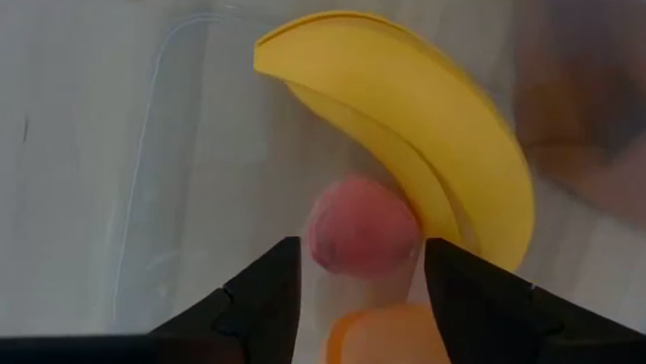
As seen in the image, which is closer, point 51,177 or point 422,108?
point 422,108

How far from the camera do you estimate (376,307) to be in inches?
5.06

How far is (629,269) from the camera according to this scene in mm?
135

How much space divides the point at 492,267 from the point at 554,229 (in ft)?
0.21

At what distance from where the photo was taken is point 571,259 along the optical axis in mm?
134

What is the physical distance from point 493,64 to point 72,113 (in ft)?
0.42

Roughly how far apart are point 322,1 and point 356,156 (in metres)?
0.05

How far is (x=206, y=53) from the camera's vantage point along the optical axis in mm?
117

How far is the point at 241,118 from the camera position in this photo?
12.0 centimetres

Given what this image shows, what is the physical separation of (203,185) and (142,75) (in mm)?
37

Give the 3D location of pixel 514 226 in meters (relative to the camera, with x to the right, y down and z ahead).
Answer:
(0.048, 0.011, 0.097)

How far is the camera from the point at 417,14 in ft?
0.39

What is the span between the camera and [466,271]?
0.08 meters

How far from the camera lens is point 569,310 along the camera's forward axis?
0.211ft

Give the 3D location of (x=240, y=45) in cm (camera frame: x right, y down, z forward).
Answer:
(-2.4, -4.0, 11.8)

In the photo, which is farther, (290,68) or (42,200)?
(42,200)

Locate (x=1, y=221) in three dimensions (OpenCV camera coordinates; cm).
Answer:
(-10.1, 1.2, 12.5)

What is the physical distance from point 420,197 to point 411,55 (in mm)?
36

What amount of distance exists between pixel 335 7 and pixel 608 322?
101 millimetres

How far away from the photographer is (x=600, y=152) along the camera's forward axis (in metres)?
0.12
